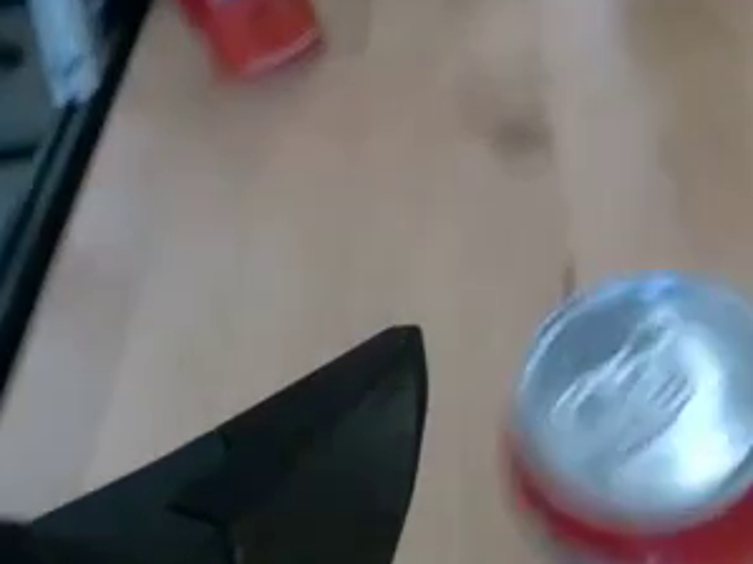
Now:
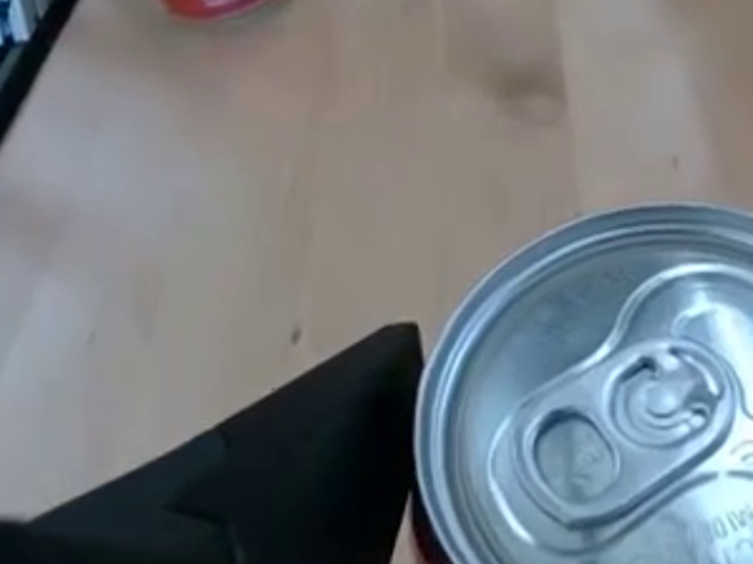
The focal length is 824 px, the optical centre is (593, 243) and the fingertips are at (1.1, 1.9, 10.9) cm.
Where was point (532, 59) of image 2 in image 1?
[522, 112]
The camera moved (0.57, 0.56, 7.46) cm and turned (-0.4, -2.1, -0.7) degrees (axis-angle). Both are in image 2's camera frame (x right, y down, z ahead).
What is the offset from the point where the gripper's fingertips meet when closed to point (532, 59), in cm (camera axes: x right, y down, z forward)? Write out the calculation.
Match in image 1: (522, 112)
Lens distortion: small
Corrected for the turn = (522, 112) rotated by (0.4, 2.1, 0.7) degrees = (554, 106)
Parallax in y = 106 - 59 = 47 px
Pixels from centre = 106 - 243 = -137 px
Depth = (focal length * move down - pixels from centre * move ahead) / parallax = (824 * 0.56 - (-137) * 7.46) / 47 = (461.44 - (-1022.02)) / 47 = 1483.46 / 47 = 31.6 cm
Right of the camera = (x - centre x) * depth / focal length = (532 - 593) * 31.6 / 824 = -2.3 cm
Down from the camera = (y - centre y) * depth / focal length = (59 - 243) * 31.6 / 824 = -7.1 cm
From the fingertips = (right, down, depth) - fingertips = (-2.3, -7.1, 31.6) - (1.1, 1.9, 10.9) = (-3.4, -9.0, 20.7) cm
Would closing now pinch that exact spot? no
